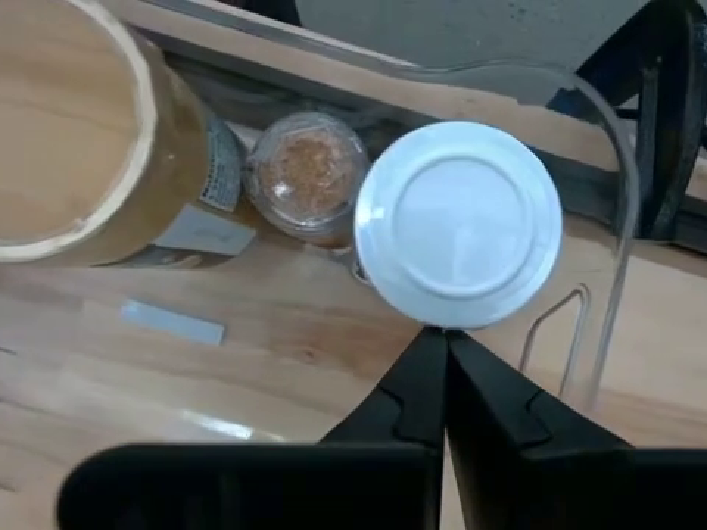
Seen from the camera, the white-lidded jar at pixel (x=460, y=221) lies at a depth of 0.096 meters.
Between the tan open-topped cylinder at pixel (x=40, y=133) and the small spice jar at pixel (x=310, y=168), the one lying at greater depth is the small spice jar.
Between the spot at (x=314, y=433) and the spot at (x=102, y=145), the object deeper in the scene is the spot at (x=314, y=433).
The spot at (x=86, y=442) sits 0.218 meters from the camera.
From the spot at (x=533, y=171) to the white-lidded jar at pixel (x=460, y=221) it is 0.019 meters.
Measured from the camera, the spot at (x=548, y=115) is 0.212 meters away.
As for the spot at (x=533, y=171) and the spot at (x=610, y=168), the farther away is the spot at (x=610, y=168).
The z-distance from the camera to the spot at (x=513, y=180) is 0.095 meters.
